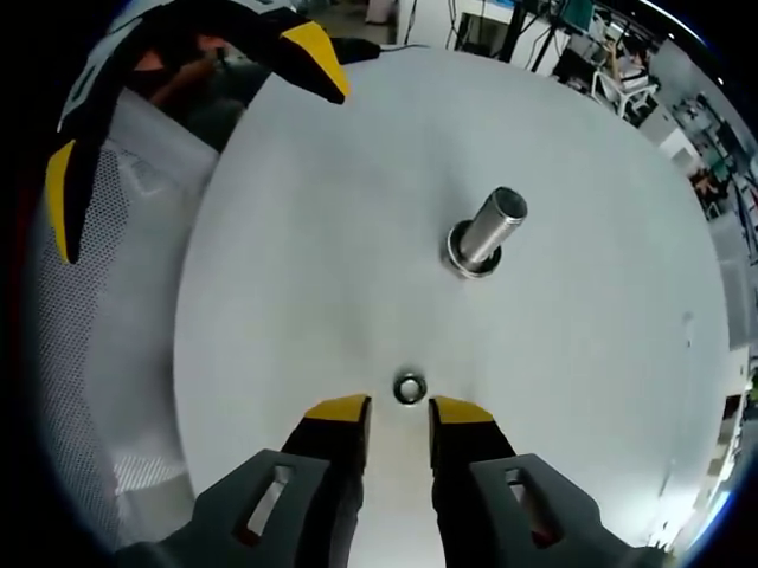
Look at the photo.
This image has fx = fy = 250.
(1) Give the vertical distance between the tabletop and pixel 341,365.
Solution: 0 centimeters
